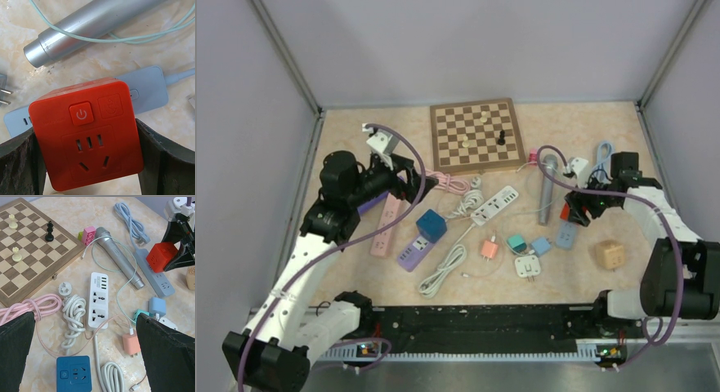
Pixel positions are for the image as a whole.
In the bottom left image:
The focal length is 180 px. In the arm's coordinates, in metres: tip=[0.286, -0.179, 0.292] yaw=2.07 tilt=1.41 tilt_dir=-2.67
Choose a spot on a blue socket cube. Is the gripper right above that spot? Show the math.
Blue socket cube: at (73, 373)
Going straight down, the gripper lands at: (66, 359)
Offset right in the image: about 0.013 m
Offset up in the image: about -0.023 m
Image right, in the arm's axes = (cos(yaw), sin(yaw)) = (cos(2.07), sin(2.07)) = (-0.479, 0.878)
Image up, in the arm's axes = (-sin(yaw), cos(yaw)) = (-0.878, -0.479)
Move = offset right * image right + offset up * image up = 0.013 * (-0.479, 0.878) + (-0.023) * (-0.878, -0.479) = (0.014, 0.022) m
New position = tip + move = (0.286, -0.179) + (0.014, 0.022) = (0.300, -0.157) m
Length of the move = sqrt(0.014^2 + 0.022^2) = 0.026 m
Lined up (within 0.02 m)? 0.026 >= 0.02, so no
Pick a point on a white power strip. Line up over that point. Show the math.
White power strip: at (98, 300)
Going straight down, the gripper lands at: (66, 359)
Offset right in the image: about 0.078 m
Offset up in the image: about 0.156 m
Image right, in the arm's axes = (cos(yaw), sin(yaw)) = (cos(2.07), sin(2.07)) = (-0.479, 0.878)
Image up, in the arm's axes = (-sin(yaw), cos(yaw)) = (-0.878, -0.479)
Move = offset right * image right + offset up * image up = 0.078 * (-0.479, 0.878) + 0.156 * (-0.878, -0.479) = (-0.174, -0.006) m
New position = tip + move = (0.286, -0.179) + (-0.174, -0.006) = (0.112, -0.185) m
Length of the move = sqrt((-0.174)^2 + (-0.006)^2) = 0.174 m
Lined up before moving (within 0.02 m)? 0.174 >= 0.02, so no
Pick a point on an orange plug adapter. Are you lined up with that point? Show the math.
Orange plug adapter: at (130, 343)
Going straight down, the gripper lands at: (66, 359)
Offset right in the image: about 0.149 m
Offset up in the image: about 0.051 m
Image right, in the arm's axes = (cos(yaw), sin(yaw)) = (cos(2.07), sin(2.07)) = (-0.479, 0.878)
Image up, in the arm's axes = (-sin(yaw), cos(yaw)) = (-0.878, -0.479)
Move = offset right * image right + offset up * image up = 0.149 * (-0.479, 0.878) + 0.051 * (-0.878, -0.479) = (-0.116, 0.106) m
New position = tip + move = (0.286, -0.179) + (-0.116, 0.106) = (0.170, -0.073) m
Length of the move = sqrt((-0.116)^2 + 0.106^2) = 0.157 m
Lined up (within 0.02 m)? 0.157 >= 0.02, so no
